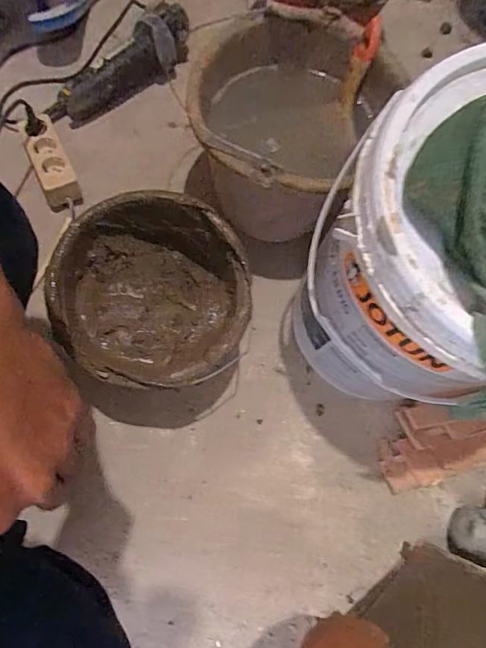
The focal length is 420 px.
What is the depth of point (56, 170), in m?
0.690
